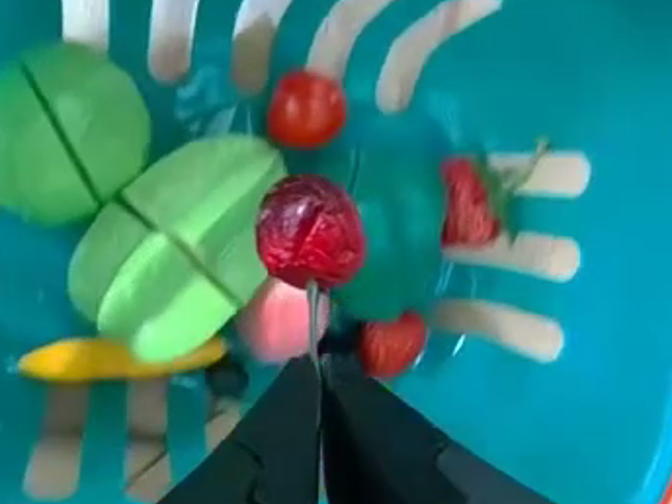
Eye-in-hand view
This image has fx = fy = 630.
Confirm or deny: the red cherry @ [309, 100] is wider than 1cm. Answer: Yes.
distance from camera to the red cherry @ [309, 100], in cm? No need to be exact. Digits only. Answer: 20
